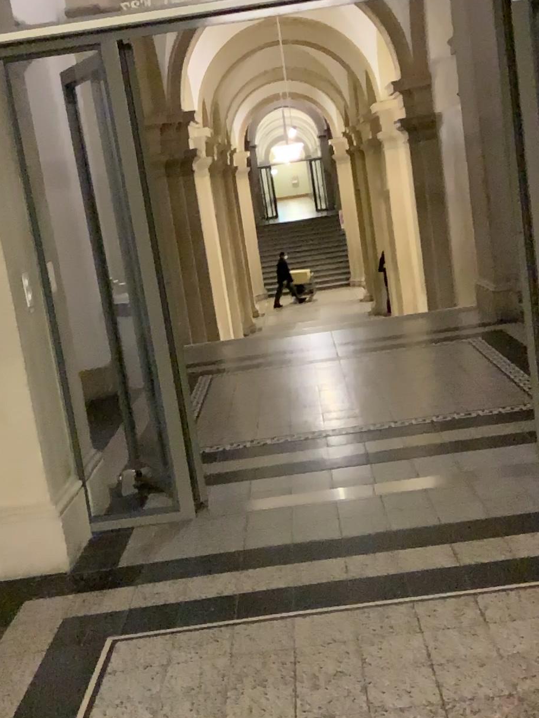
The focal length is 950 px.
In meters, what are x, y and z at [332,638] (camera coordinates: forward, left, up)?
(3.01, -0.20, -0.88)

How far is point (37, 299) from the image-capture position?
3.98 m

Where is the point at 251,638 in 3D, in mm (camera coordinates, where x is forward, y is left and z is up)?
(3090, 57, -901)

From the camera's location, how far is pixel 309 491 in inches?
174

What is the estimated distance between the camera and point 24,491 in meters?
3.90

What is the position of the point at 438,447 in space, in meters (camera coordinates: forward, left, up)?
(4.80, -0.86, -0.44)

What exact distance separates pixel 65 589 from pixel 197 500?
3.07 feet

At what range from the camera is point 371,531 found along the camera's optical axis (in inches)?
151

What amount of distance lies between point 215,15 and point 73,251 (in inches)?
57.1

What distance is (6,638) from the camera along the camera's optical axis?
3321mm

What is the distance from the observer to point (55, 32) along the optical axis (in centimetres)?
388

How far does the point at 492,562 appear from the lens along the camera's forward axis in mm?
3370

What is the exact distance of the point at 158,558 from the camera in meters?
3.89

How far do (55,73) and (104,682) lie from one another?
2731mm

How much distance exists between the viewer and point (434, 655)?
2.81 meters
